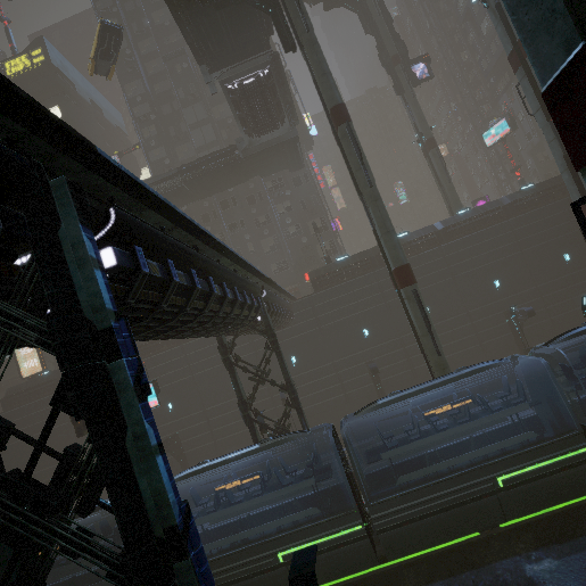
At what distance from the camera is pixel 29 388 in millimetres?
34391

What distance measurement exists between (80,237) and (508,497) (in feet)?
49.0

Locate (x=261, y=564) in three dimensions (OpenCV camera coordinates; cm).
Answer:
(-114, 993, 1290)

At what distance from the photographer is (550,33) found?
420cm

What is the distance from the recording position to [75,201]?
592cm

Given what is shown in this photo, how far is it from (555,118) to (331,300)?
26.9 metres

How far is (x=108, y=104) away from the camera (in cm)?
6302

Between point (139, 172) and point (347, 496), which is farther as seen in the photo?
point (139, 172)

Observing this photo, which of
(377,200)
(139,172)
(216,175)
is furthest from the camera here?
(139,172)

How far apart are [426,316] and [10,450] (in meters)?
38.2

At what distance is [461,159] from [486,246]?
1861 inches

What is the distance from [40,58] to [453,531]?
65799 mm

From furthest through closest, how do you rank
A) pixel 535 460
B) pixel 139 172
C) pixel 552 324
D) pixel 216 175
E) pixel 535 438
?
pixel 139 172 → pixel 216 175 → pixel 552 324 → pixel 535 438 → pixel 535 460

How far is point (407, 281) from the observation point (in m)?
17.8

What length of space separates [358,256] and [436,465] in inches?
849

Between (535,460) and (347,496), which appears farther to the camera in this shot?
(347,496)

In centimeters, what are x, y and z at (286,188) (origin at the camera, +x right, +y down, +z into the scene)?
(-68, -1207, 4307)

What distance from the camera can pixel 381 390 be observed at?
29.6m

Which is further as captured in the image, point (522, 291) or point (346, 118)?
point (522, 291)

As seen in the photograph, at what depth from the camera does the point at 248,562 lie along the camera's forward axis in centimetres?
1294

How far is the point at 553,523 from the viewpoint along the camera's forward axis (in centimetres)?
1257

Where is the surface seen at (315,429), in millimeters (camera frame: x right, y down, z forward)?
(1999, 11706, 30477)

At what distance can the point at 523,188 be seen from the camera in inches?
1265
